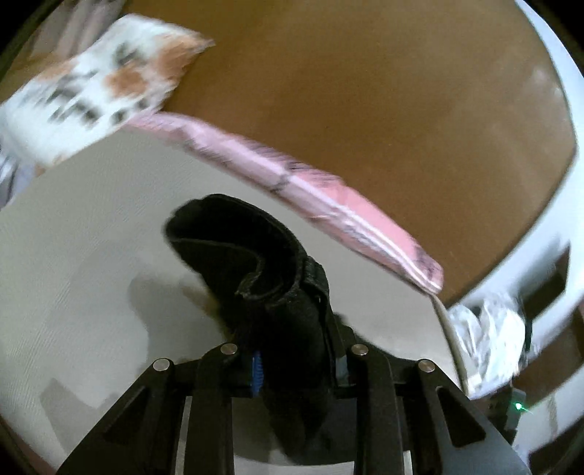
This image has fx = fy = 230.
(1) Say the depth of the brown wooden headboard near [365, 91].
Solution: 49 centimeters or so.
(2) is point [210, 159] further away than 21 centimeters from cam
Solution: yes
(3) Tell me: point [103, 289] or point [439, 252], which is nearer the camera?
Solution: Looks like point [103, 289].
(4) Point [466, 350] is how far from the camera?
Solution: 77 centimeters.
